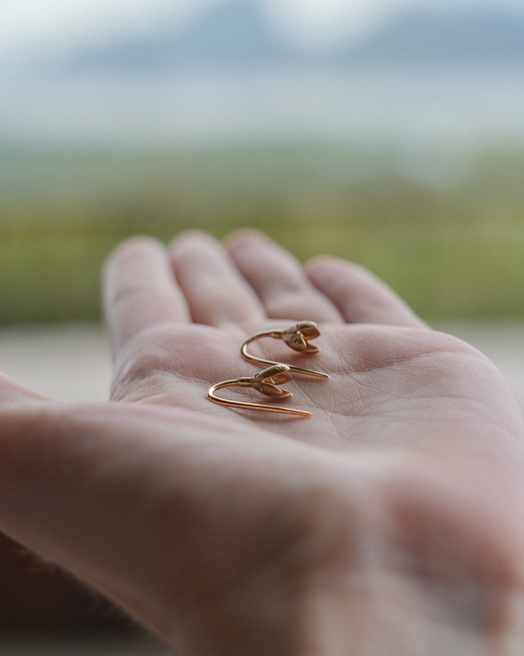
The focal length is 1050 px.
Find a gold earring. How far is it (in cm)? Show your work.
Position in the image: (261, 386)
Endpoints: (207, 391), (289, 391)
Size in pixels = 289 - 207 = 82 px
True size: about 2.0 cm
Depth = focal length * true size / size in pixels = 1050 * 2.0 / 82 = 25.6 cm
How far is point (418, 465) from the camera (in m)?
0.219
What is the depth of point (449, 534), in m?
0.210
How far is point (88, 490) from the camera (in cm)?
21.8
